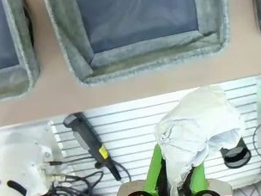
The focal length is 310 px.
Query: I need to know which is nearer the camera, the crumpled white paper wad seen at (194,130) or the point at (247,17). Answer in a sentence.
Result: Between the crumpled white paper wad seen at (194,130) and the point at (247,17), the one more in the foreground is the crumpled white paper wad seen at (194,130).
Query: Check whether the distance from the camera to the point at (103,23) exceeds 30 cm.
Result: yes
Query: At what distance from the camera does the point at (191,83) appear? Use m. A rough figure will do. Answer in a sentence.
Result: In camera coordinates, the point at (191,83) has a depth of 0.65 m.
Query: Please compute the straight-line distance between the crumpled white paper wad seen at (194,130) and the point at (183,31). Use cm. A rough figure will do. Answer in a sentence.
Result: A string stretched from the crumpled white paper wad seen at (194,130) to the point at (183,31) would measure 48 cm.
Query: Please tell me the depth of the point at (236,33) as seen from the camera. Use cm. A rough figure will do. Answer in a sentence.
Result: Relative to the camera, the point at (236,33) sits at a depth of 59 cm.
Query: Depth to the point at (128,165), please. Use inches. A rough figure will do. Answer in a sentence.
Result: The distance from the camera to the point at (128,165) is 37 in.
